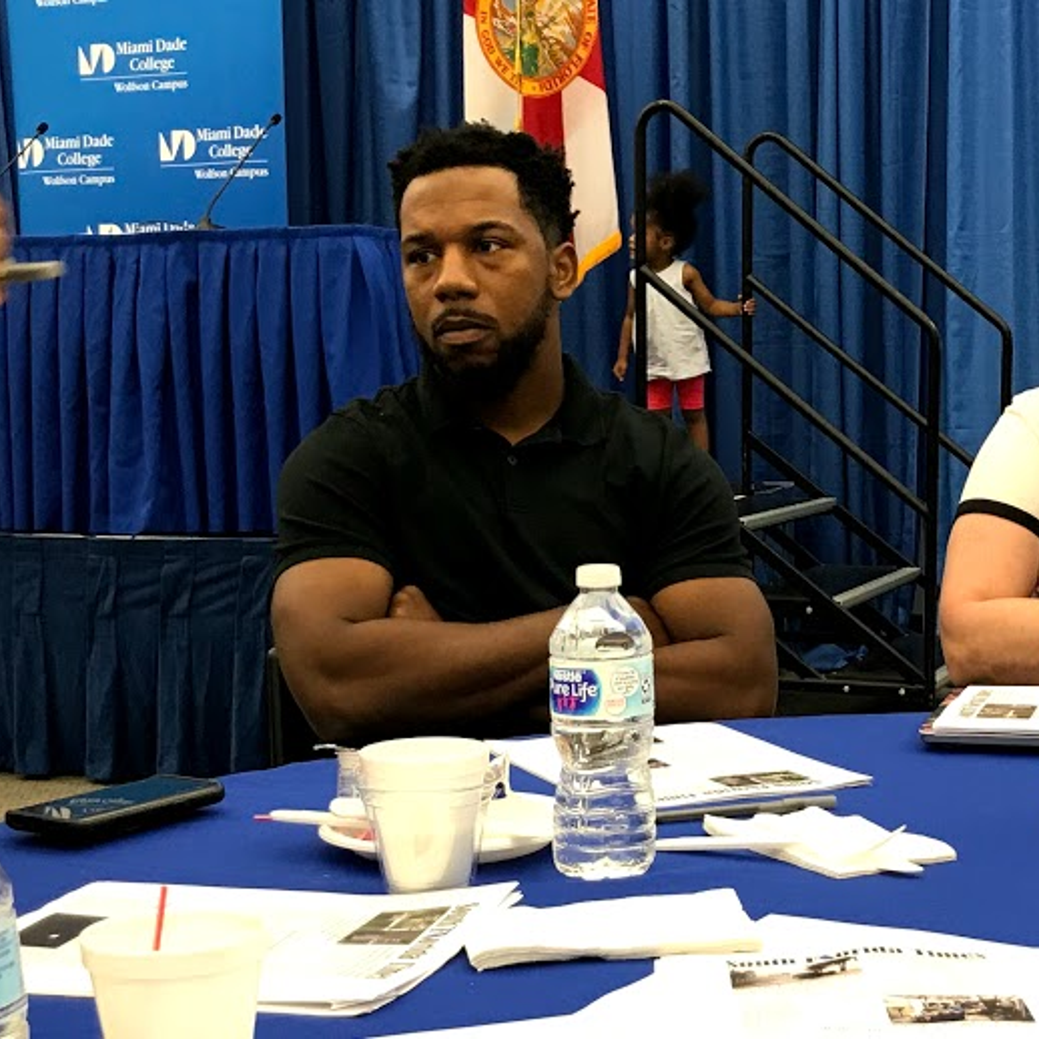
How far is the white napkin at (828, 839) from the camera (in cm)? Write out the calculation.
Edges: (703, 821), (949, 861)
Physical size ≈ 19.1 cm
Apparent size = sqrt((949 - 703)^2 + (861 - 821)^2) = 249 px
Focal length ≈ 1670 px
Depth = focal length * physical size / apparent size = 1670 * 19.1 / 249 = 128.1 cm
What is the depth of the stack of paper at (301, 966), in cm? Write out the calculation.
Edges: (21, 948), (461, 948)
Physical size ≈ 29.2 cm
Apparent size = 461 - 21 = 440 px
Depth = focal length * physical size / apparent size = 1670 * 29.2 / 440 = 110.8 cm
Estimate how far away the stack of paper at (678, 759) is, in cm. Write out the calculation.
Edges: (502, 743), (869, 782)
Physical size ≈ 34.9 cm
Apparent size = sqrt((869 - 502)^2 + (782 - 743)^2) = 369 px
Depth = focal length * physical size / apparent size = 1670 * 34.9 / 369 = 157.9 cm
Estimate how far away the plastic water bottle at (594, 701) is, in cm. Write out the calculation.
Edges: (601, 563), (599, 880)
Physical size ≈ 25.1 cm
Apparent size = sqrt((601 - 599)^2 + (880 - 563)^2) = 317 px
Depth = focal length * physical size / apparent size = 1670 * 25.1 / 317 = 132.2 cm
